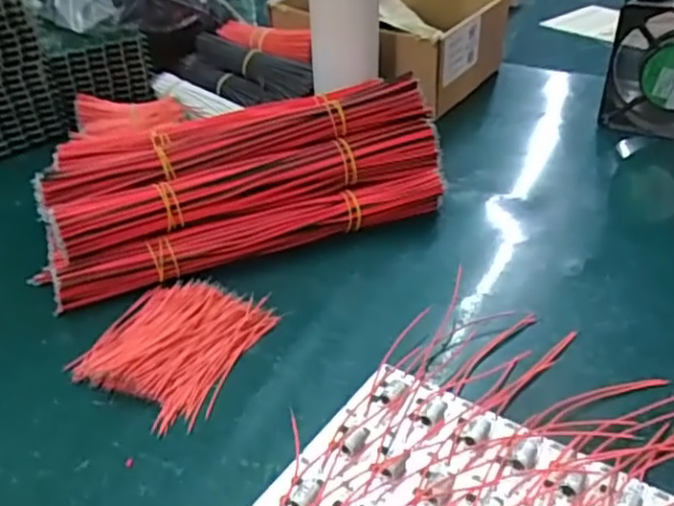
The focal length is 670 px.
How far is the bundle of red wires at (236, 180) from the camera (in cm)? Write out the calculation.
Edge pixels: (47, 233), (435, 126)
Real size ≈ 30.7 cm
Size in pixels = √((435 - 47)² + (233 - 126)²) = 402 px
Depth = focal length × real size / size in pixels = 670 × 30.7 / 402 = 51.2 cm
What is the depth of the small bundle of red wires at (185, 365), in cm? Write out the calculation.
Edge pixels: (265, 297), (161, 435)
Real size ≈ 10.7 cm
Size in pixels = √((265 - 161)² + (435 - 297)²) = 173 px
Depth = focal length × real size / size in pixels = 670 × 10.7 / 173 = 41.4 cm
